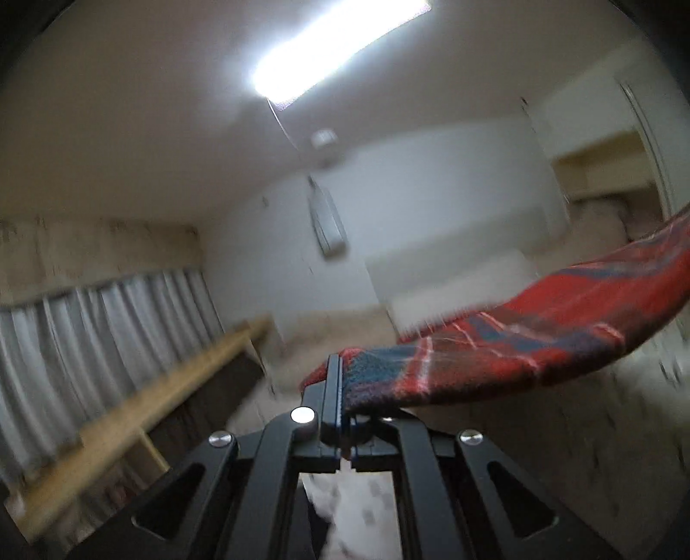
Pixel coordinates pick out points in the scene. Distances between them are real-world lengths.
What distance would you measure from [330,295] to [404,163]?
2.709ft

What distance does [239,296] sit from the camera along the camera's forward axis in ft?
4.855

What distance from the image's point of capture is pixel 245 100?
0.631 meters

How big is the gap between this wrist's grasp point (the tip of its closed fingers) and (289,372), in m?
0.835

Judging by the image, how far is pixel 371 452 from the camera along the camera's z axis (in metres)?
0.068

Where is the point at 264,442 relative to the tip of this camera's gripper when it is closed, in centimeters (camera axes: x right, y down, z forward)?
(-2.2, 0.8, -6.6)

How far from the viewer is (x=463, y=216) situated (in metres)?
1.264

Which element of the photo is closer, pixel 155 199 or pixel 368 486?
pixel 368 486

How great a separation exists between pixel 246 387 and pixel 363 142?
4.206 ft

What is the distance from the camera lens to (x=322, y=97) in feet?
2.529

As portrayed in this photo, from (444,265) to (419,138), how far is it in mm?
714

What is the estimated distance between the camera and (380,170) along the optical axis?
1284mm

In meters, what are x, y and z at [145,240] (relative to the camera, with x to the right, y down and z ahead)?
(-0.877, -0.237, 0.929)

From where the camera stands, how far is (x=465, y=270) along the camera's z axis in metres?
1.308

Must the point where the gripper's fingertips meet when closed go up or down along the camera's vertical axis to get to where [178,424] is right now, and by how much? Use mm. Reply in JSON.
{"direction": "down", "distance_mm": 320}

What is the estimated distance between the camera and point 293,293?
1.440 m

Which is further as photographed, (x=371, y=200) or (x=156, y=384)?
(x=371, y=200)

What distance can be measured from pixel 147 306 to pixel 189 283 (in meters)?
0.327

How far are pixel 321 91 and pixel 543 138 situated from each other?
1.403 metres

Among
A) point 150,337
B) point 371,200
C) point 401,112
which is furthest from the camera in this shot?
point 371,200

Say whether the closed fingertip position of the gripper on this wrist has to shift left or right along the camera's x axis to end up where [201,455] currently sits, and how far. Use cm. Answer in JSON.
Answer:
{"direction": "left", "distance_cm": 4.0}

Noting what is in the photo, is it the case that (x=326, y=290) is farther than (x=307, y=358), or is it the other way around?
(x=326, y=290)

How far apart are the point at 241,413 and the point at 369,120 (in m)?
1.326

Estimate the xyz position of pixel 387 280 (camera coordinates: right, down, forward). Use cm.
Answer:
(24.3, -6.4, 137.1)

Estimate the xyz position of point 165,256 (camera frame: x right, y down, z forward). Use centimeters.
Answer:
(-83.2, -17.5, 104.3)

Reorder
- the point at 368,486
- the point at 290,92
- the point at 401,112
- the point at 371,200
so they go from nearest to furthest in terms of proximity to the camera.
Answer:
the point at 368,486, the point at 290,92, the point at 401,112, the point at 371,200

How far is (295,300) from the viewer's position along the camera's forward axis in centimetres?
144.6
